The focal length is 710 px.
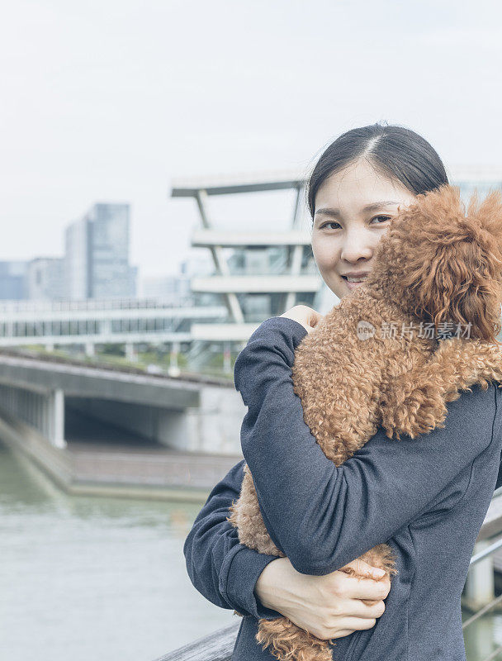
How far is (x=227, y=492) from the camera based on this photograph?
1.49m

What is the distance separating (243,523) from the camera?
4.00 feet

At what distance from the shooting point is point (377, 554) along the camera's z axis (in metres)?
1.10

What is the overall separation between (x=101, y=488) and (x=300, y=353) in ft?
48.8

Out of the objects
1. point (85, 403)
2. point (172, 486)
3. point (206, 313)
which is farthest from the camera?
point (206, 313)

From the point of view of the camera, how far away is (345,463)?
1072 millimetres

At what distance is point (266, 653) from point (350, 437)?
1.31 ft

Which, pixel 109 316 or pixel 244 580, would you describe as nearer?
pixel 244 580

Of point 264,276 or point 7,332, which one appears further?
point 7,332

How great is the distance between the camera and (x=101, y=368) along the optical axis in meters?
22.1

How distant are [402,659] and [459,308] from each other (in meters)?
0.54

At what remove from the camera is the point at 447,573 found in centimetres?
114

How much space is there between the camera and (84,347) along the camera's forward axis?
4366cm

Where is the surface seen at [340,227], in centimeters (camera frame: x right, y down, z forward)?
(17, -20, 138)

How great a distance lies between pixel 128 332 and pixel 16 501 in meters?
27.8

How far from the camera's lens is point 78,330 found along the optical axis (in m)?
42.2

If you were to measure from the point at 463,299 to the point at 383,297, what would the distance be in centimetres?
14

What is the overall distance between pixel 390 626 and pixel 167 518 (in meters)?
13.2

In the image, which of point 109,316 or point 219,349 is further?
point 109,316

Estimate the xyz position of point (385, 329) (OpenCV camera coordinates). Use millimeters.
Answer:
(210, -2, 1110)

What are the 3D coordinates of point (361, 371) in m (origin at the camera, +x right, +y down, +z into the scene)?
(0.17, 0.06, 1.09)

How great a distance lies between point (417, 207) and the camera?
1119 mm

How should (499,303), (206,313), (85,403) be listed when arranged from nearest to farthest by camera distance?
(499,303)
(85,403)
(206,313)
